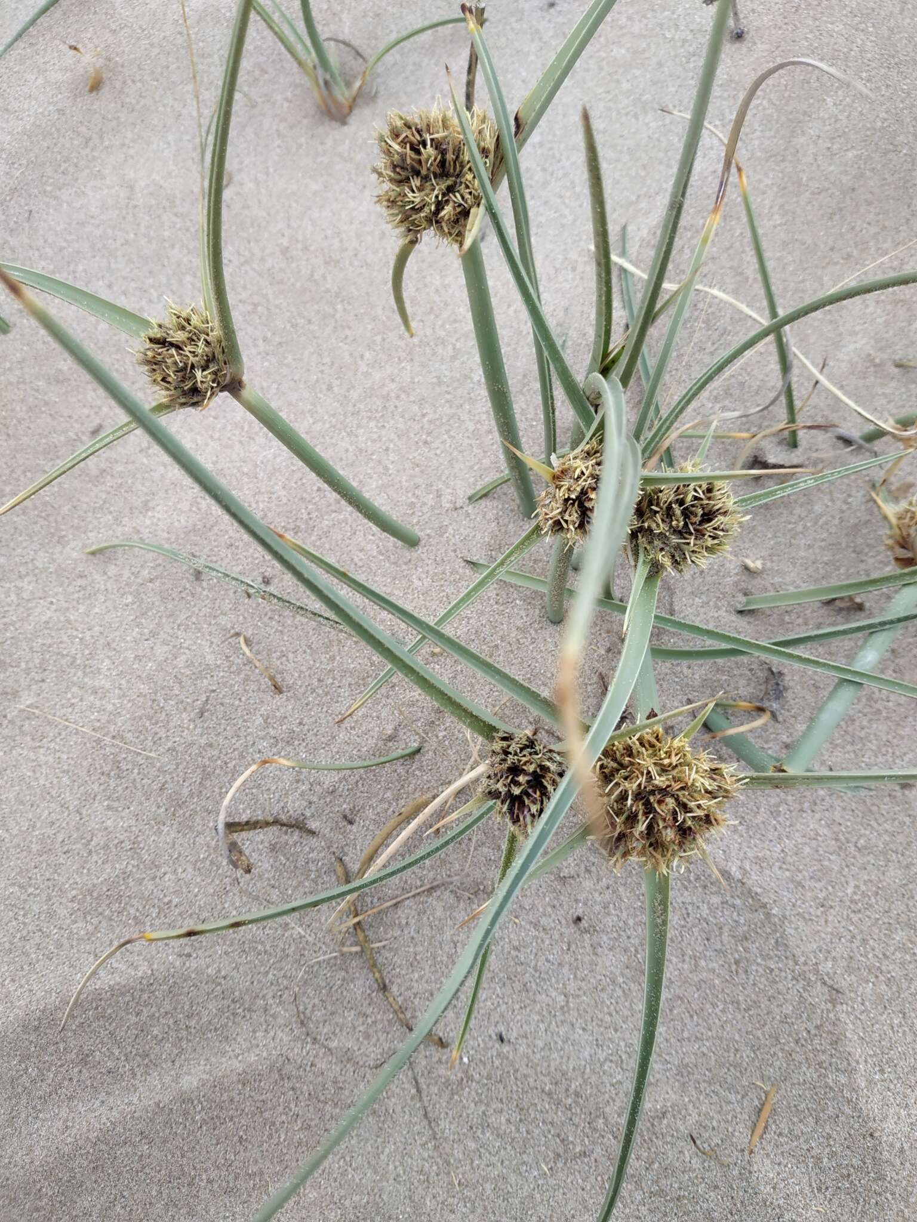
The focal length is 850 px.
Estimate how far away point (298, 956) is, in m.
0.185
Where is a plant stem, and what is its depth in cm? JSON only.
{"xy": [495, 373], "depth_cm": 16.6}
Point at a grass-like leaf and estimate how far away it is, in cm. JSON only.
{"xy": [520, 221], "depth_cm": 13.1}
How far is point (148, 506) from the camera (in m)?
0.223
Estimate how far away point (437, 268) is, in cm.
23.4
